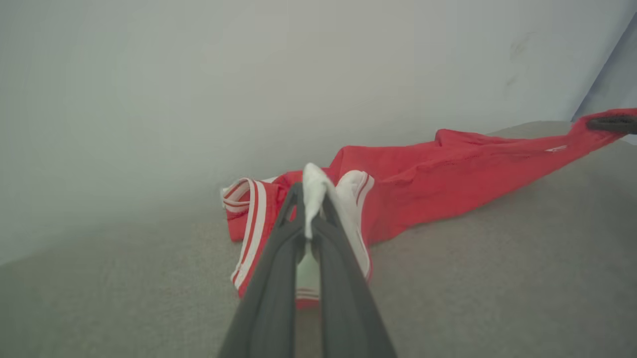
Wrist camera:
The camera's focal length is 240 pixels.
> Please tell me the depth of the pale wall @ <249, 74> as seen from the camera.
About 41 cm.
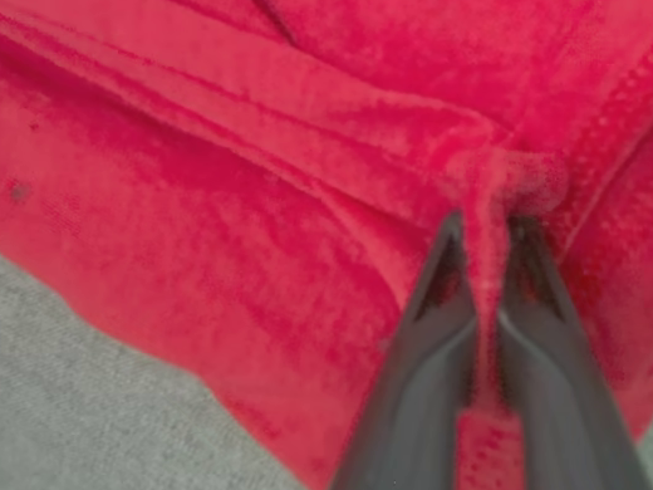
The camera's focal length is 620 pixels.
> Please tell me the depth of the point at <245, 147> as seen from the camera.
About 12 cm.
